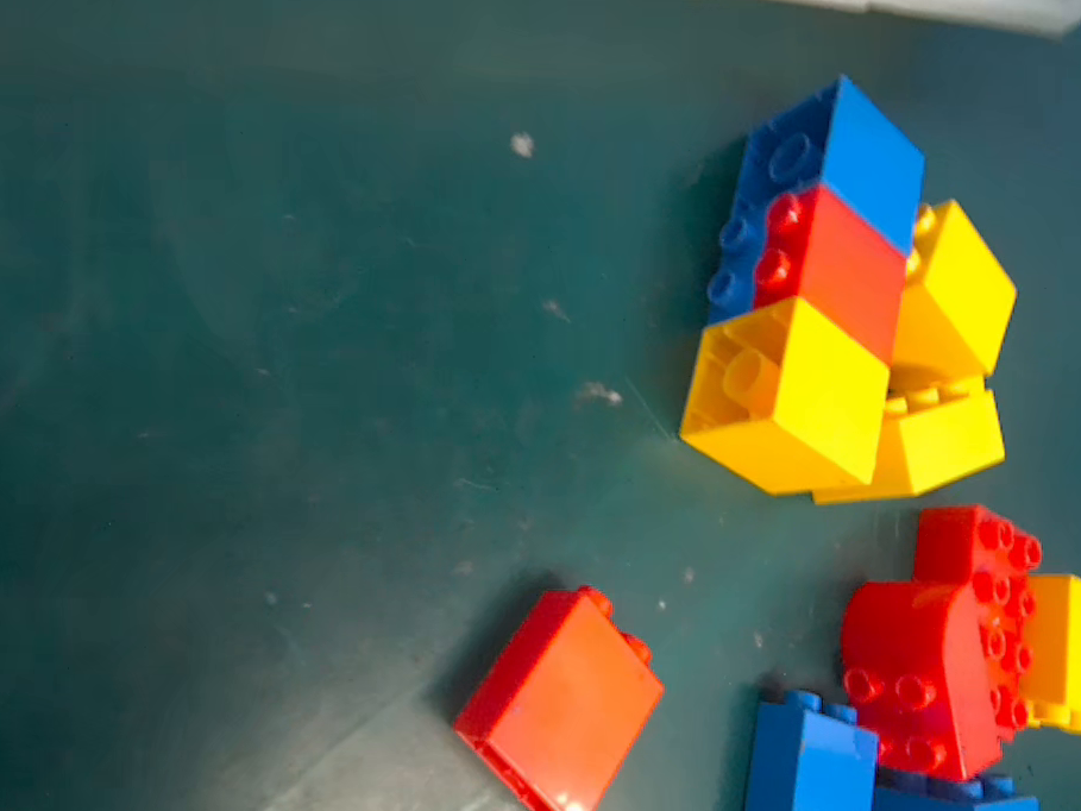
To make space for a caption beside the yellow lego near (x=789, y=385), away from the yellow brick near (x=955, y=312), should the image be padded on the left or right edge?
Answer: Left.
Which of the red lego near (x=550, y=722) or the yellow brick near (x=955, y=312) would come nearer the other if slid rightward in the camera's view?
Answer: The red lego.
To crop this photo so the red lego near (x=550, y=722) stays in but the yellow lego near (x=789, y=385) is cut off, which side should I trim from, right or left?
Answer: Right.
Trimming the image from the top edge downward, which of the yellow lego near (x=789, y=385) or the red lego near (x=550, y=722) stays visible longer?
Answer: The red lego.
